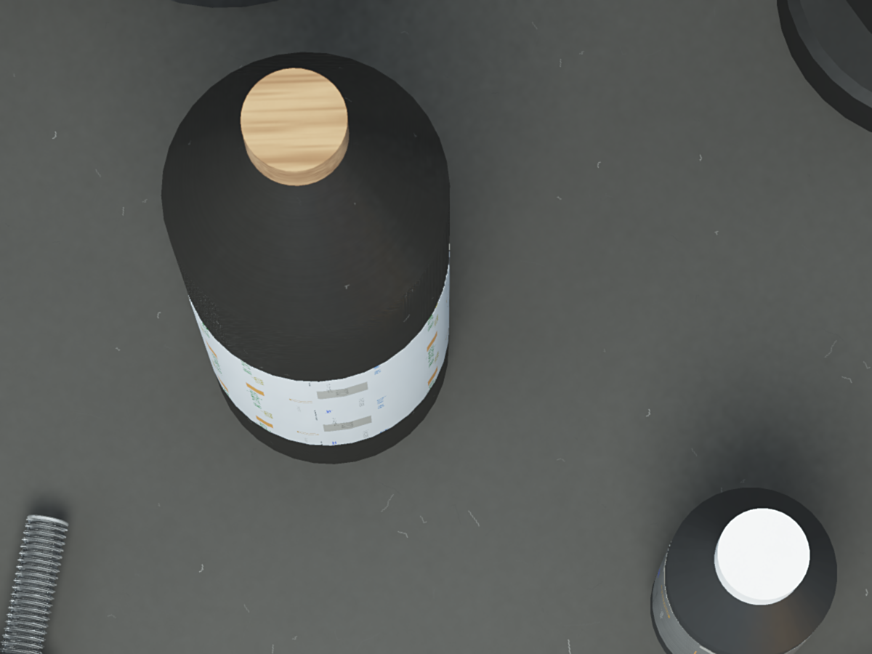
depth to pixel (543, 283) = 1.23m
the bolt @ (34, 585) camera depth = 1.19m
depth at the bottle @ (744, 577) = 1.07m
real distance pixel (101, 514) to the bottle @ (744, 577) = 0.26m
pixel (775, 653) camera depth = 1.11m
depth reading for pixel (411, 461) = 1.22m
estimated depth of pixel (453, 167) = 1.24m
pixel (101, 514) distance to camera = 1.21m
